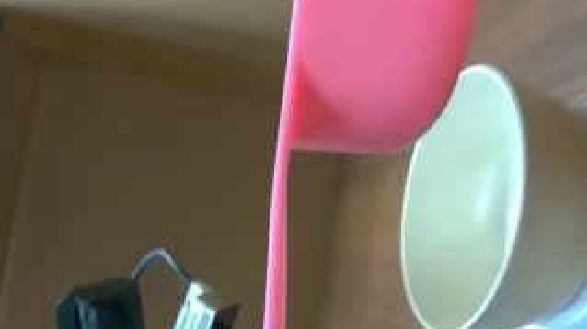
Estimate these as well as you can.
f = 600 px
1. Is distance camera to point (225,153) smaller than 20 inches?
no
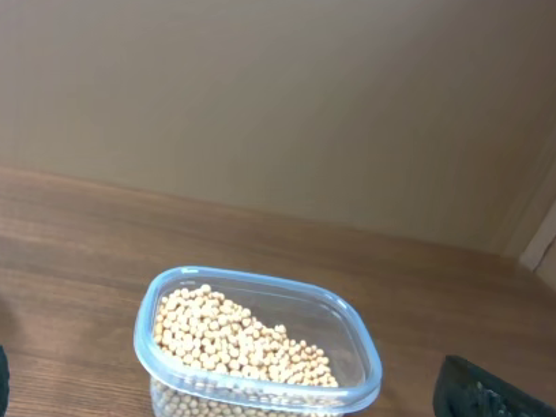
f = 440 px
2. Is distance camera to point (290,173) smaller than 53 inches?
yes
